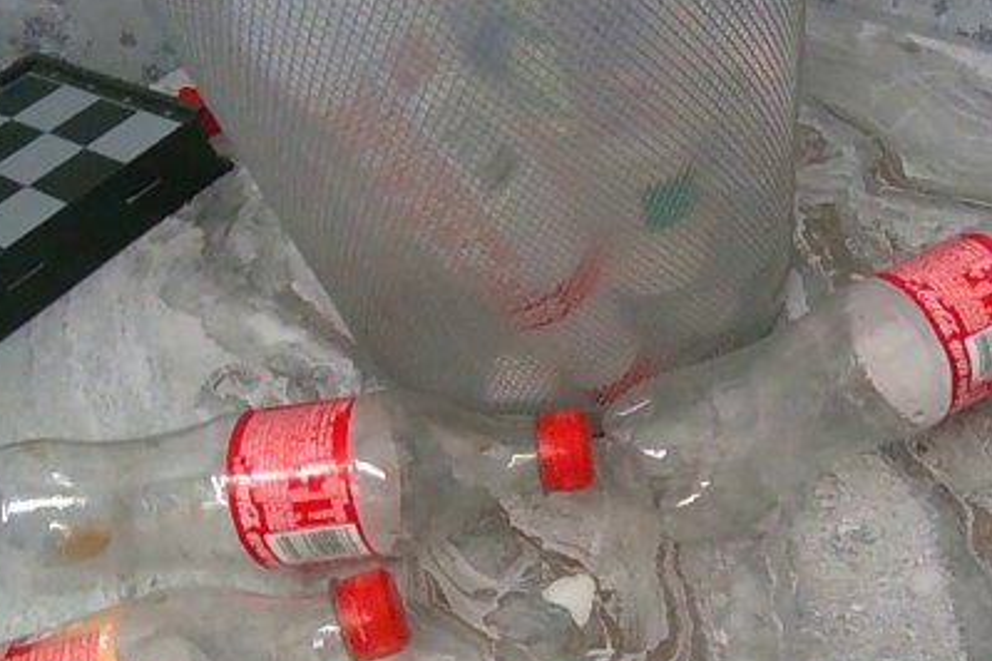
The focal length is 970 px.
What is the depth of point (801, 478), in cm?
37.4
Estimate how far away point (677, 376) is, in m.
0.358
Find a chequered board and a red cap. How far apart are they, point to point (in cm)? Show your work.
Chequered board: at (53, 165), depth ≈ 54.2 cm
Red cap: at (560, 428), depth ≈ 35.5 cm
Difference across the image ≈ 32.7 cm
Depth difference = 54.2 - 35.5 = 18.7 cm
Straight-line distance = sqrt(difference across the image^2 + depth difference^2) = sqrt(32.7^2 + 18.7^2) = 37.7 cm
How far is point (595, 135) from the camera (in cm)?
29.5
